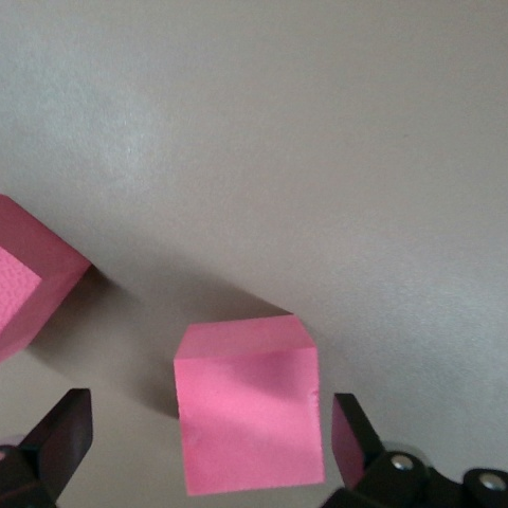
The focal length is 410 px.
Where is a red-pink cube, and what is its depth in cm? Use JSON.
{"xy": [248, 376], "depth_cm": 16.9}
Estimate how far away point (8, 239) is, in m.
0.17
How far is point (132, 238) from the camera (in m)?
0.22
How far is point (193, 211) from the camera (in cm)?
22.0
